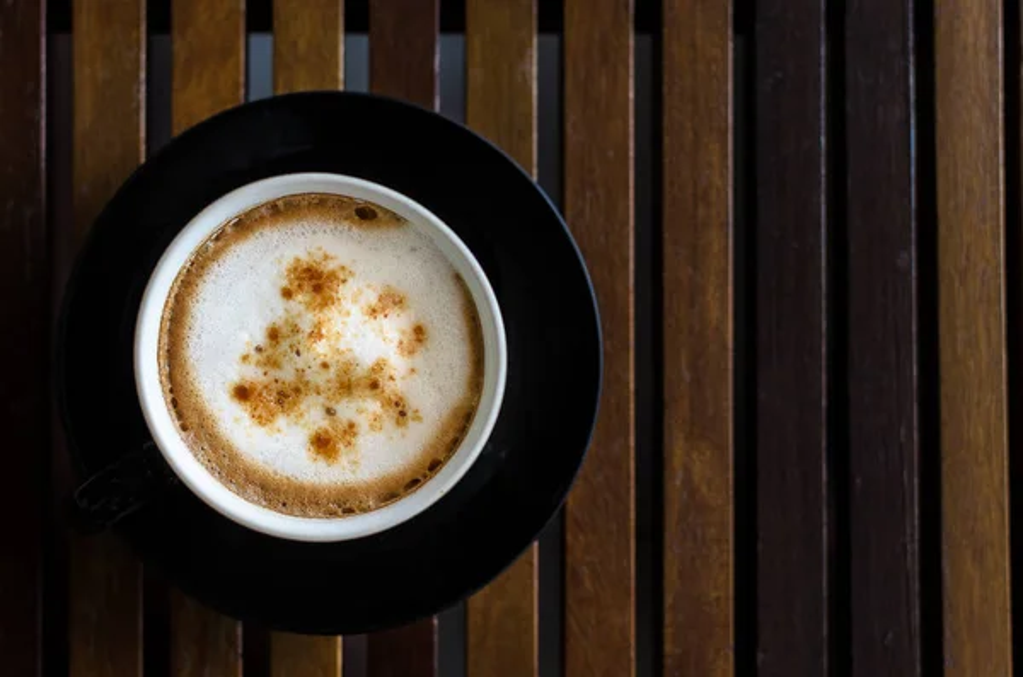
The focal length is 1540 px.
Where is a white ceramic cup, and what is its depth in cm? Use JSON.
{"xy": [166, 416], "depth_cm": 40.0}
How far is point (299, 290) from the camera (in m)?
0.406
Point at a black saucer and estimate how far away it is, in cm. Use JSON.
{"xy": [514, 440], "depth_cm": 42.3}
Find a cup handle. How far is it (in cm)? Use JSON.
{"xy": [121, 488], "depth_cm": 39.5}
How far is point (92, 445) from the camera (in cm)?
41.1
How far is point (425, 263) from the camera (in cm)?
41.2
